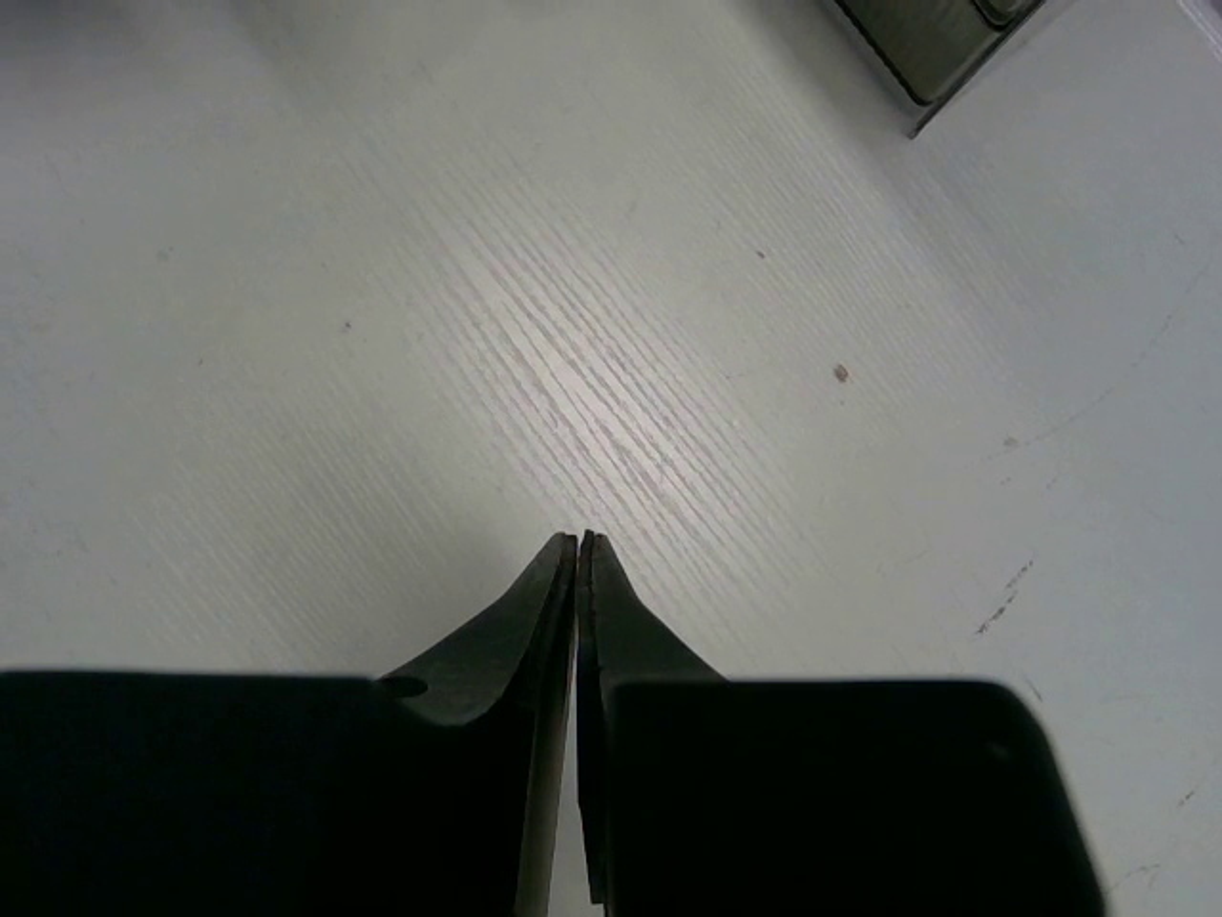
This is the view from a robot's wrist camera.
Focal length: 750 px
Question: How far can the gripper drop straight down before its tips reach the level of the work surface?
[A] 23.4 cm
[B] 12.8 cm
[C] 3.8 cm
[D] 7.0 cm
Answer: [B]

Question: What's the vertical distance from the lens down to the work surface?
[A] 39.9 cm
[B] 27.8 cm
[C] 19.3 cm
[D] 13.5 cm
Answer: [B]

